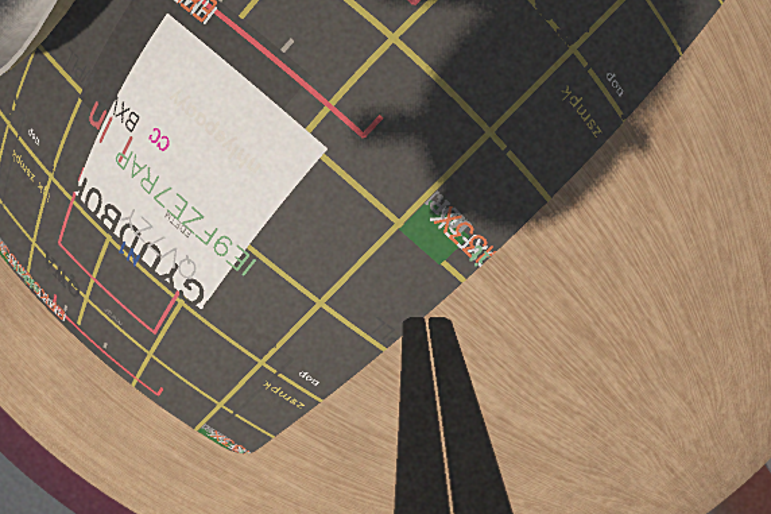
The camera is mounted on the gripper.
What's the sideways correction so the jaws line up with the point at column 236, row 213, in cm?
left by 7.5 cm
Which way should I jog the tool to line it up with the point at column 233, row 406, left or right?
left
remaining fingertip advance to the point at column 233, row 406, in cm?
around 5.2 cm
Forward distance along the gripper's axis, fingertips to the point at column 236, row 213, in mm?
around 54 mm
